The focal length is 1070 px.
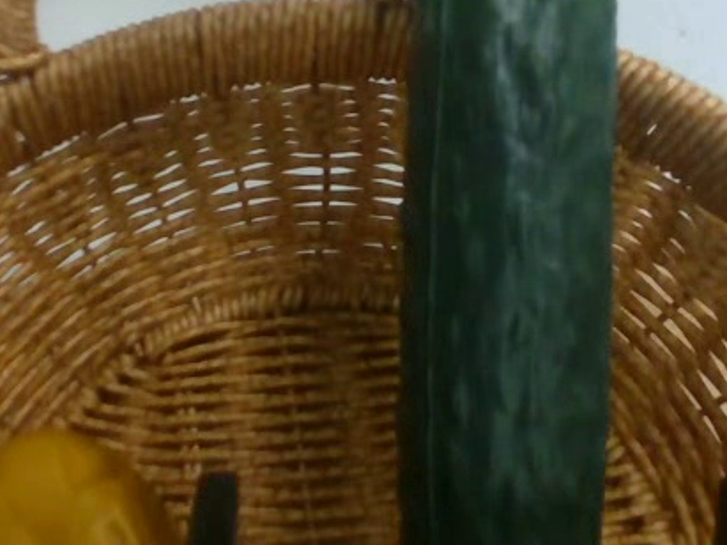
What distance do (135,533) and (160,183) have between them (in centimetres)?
9.2

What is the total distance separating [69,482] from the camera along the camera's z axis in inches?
9.31

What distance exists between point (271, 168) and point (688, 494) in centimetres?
13.3

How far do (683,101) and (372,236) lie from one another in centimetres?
8.8

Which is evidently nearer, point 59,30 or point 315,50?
point 315,50

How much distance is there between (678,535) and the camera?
0.890ft

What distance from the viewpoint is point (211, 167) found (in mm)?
277

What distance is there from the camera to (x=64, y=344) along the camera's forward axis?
0.283 m

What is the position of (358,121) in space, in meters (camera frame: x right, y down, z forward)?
(-0.001, -0.037, 0.265)

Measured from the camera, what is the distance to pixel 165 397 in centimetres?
29.1

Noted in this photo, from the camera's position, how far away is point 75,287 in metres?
0.280

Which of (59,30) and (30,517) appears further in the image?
(59,30)

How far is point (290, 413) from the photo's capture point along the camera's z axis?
286mm

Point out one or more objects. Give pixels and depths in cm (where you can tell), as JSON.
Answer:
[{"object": "yellow vegetable", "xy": [38, 535], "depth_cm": 22.9}, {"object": "cucumber", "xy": [505, 243]}]

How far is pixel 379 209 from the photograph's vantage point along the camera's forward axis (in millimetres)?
281

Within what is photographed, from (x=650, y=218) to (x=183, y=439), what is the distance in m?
0.132

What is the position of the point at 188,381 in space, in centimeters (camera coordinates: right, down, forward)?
(-4.8, 3.0, 29.0)
